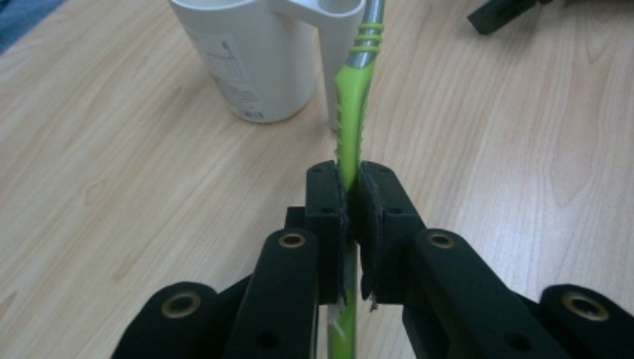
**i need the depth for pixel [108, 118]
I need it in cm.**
25.4 cm

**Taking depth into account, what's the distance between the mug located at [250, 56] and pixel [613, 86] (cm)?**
25.3 cm

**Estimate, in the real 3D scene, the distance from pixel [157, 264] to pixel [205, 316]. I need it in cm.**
16.5 cm

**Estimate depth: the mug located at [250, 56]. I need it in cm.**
17.7 cm

